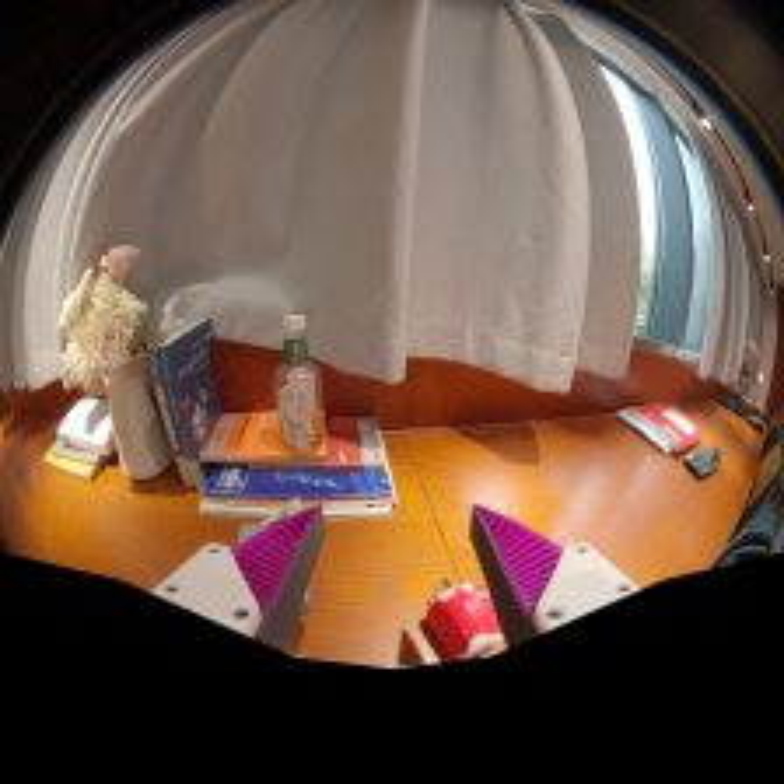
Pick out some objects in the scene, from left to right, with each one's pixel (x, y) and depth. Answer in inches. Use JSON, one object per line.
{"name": "blue book", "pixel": [183, 376], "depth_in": 14.4}
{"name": "blue book", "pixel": [225, 481], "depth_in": 15.8}
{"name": "orange book", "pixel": [253, 435], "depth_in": 18.6}
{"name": "glass bottle", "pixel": [295, 383], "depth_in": 15.5}
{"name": "red toy", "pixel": [463, 617], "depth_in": 7.7}

